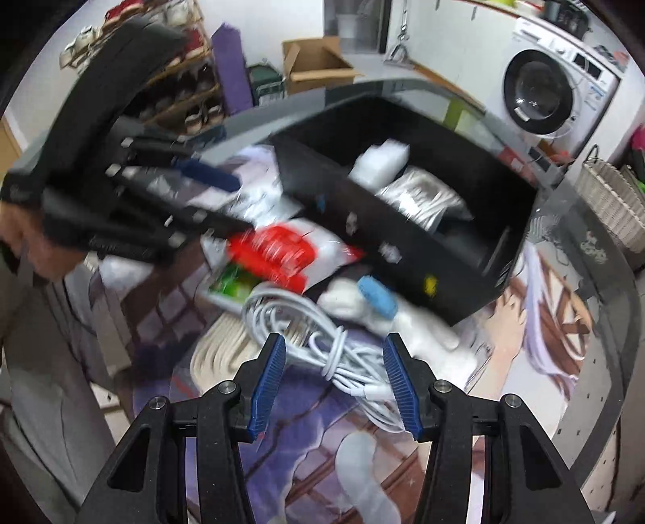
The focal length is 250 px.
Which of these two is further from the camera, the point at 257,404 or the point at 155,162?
the point at 155,162

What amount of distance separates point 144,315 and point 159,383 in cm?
6.4

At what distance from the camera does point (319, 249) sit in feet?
0.553

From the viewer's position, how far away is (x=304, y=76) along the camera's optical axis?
82.0cm

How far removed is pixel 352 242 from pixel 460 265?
0.269 ft

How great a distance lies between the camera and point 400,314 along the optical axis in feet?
0.507

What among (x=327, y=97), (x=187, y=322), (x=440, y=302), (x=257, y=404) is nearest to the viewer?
(x=257, y=404)

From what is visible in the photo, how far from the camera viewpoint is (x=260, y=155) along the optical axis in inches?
9.88

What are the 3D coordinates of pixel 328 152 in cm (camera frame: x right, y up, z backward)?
(-0.5, 11.7, -20.7)

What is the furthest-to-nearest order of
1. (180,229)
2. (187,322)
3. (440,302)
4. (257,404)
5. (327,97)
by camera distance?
(327,97), (187,322), (440,302), (180,229), (257,404)

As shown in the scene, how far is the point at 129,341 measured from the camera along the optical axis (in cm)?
16.0

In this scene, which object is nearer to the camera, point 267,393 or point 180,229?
point 267,393

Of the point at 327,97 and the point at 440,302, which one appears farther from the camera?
the point at 327,97

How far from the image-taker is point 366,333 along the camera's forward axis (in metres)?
0.168

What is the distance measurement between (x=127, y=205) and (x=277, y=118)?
308 millimetres

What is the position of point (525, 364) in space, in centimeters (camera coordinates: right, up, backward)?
(16.2, -7.2, -15.5)

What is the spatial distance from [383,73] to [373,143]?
1855 mm

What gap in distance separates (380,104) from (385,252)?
152 millimetres

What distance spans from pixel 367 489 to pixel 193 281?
0.210 metres

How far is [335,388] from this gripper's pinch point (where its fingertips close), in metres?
0.044

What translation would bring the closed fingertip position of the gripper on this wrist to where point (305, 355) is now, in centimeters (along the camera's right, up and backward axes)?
(-1.8, -0.8, -1.1)

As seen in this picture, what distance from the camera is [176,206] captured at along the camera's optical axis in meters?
0.121

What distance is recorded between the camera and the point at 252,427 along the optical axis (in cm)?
6.2

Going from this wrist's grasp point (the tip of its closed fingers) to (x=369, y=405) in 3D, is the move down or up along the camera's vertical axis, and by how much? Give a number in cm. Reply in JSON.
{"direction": "down", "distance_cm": 4.1}

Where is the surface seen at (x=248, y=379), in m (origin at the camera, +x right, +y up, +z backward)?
(-0.031, -0.037, -0.081)

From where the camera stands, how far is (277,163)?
176 mm

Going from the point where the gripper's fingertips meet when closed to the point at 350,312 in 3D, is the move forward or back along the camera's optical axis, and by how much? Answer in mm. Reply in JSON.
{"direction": "forward", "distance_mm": 29}
